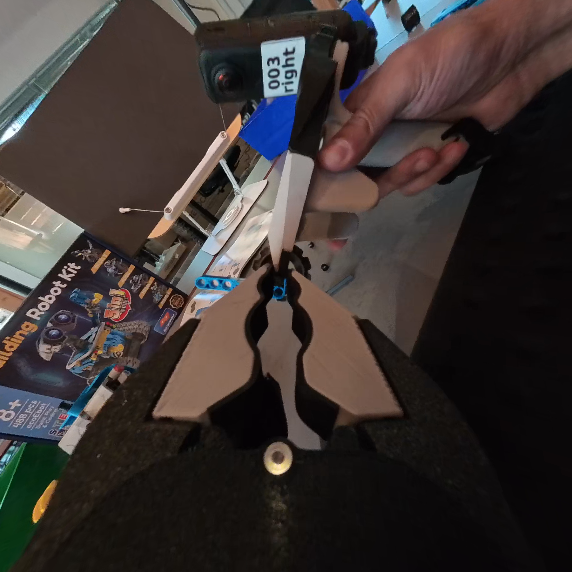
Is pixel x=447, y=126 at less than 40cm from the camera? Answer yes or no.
yes

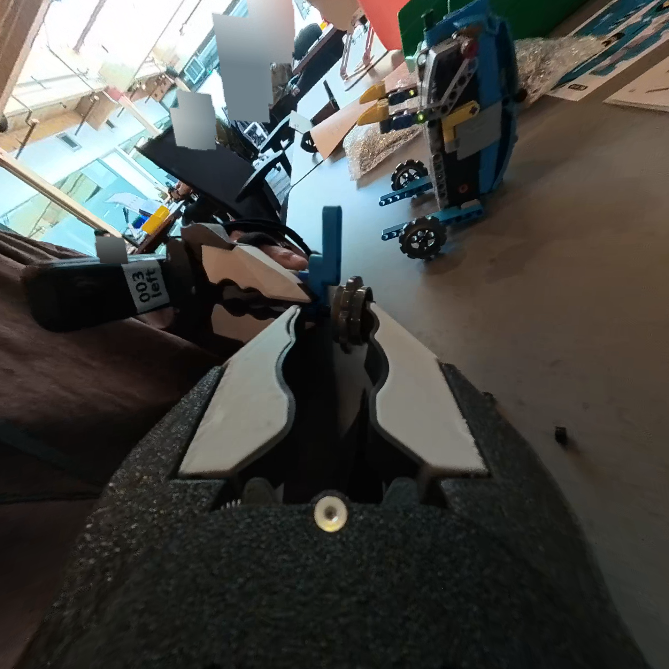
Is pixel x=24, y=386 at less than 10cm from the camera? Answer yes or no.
no

